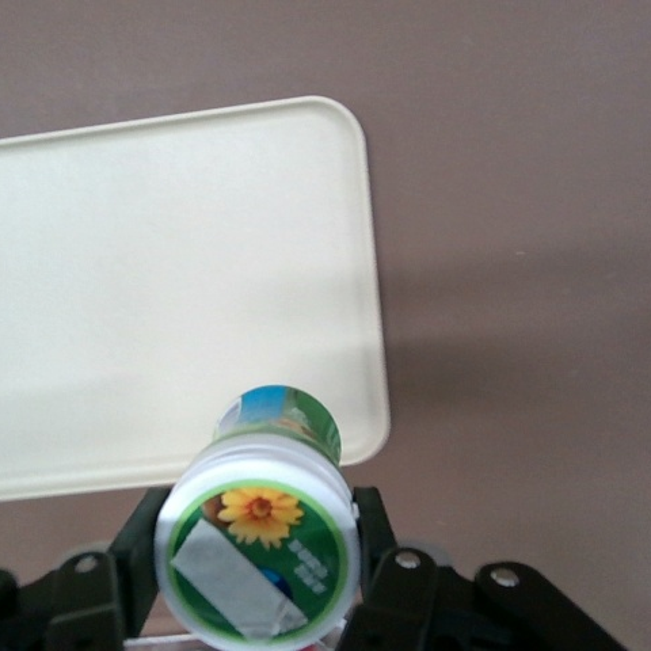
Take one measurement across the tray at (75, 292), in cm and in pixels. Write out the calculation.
Physical span ~ 27.2 cm
Edges: (99, 126), (137, 486)
Span in the image = sqrt((137 - 99)**2 + (486 - 126)**2) = 362 px
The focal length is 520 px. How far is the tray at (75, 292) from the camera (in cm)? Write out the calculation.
Depth = focal length * physical span / span in the image = 520 * 27.2 / 362 = 39.1 cm
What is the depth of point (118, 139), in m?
0.353
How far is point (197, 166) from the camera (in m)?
0.357
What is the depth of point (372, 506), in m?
0.130
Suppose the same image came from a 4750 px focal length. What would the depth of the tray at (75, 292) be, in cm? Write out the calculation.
Depth = focal length * physical span / span in the image = 4750 * 27.2 / 362 = 356.9 cm
